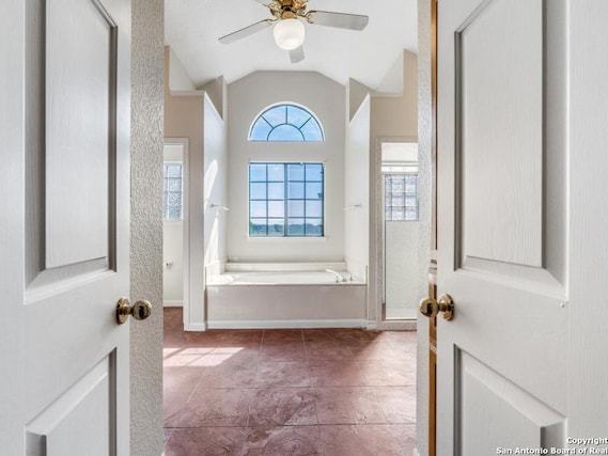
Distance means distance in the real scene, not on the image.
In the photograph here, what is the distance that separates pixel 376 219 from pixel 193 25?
2709mm

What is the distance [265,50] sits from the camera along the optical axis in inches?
172

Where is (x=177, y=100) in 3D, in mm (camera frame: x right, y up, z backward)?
(-1312, 1319, -3642)

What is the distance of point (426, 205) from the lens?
142cm

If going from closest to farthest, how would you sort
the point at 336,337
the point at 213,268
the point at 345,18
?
the point at 345,18, the point at 336,337, the point at 213,268

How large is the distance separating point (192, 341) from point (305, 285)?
123 cm

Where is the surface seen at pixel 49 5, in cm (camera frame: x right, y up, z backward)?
(-40, 35, -54)

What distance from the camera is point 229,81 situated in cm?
488

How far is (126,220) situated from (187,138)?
306cm

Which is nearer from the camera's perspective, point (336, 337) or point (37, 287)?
point (37, 287)

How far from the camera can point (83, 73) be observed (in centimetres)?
65

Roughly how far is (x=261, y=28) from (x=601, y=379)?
9.34 feet

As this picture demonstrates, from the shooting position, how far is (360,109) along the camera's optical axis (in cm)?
413

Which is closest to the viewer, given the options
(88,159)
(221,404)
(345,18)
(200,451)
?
(88,159)

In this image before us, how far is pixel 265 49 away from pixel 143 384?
412cm

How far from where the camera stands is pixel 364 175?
3901 millimetres

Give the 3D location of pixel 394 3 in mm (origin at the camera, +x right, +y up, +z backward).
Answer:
(814, 2018, -3225)

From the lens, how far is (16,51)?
1.49 feet

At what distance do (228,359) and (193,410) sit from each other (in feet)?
2.64

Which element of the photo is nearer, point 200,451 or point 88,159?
point 88,159

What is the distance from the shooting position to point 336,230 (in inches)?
201

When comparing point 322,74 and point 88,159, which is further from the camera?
point 322,74

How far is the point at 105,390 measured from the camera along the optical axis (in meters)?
0.74
